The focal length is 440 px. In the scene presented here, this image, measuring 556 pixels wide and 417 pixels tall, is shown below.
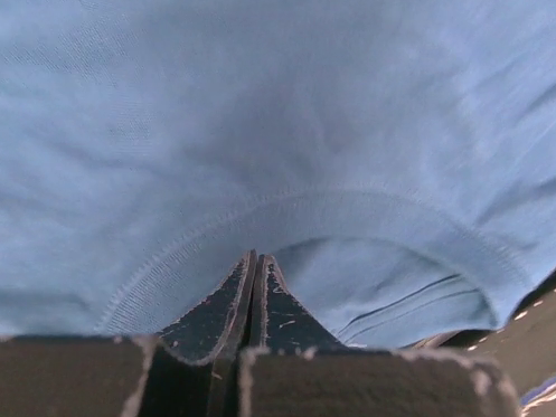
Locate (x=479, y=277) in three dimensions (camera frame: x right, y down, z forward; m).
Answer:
(0.084, 0.029, 0.183)

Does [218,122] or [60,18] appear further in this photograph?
[218,122]

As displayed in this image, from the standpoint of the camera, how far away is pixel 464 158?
0.165 m

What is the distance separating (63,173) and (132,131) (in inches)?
0.97

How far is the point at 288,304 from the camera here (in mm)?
98

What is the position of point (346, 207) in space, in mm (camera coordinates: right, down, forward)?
(24, 0, 157)

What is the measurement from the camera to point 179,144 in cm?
13.8

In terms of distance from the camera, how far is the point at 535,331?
23.0 cm

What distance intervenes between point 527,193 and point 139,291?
0.505ft

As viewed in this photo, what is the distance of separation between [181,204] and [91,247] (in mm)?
32

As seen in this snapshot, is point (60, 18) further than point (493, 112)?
No

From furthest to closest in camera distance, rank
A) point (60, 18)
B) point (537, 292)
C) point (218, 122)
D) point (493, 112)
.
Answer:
point (537, 292)
point (493, 112)
point (218, 122)
point (60, 18)

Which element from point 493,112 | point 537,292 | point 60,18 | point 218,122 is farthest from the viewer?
point 537,292

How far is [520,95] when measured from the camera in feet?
0.541

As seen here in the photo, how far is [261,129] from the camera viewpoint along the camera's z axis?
142 mm

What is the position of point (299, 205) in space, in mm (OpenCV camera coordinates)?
(7, -1, 153)

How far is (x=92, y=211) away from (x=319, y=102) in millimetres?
81

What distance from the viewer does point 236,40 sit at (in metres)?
0.131

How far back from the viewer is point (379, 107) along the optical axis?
150mm

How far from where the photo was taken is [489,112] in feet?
0.532

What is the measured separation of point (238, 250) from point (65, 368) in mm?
119

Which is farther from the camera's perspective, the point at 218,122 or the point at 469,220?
the point at 469,220

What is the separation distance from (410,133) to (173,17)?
8.7cm
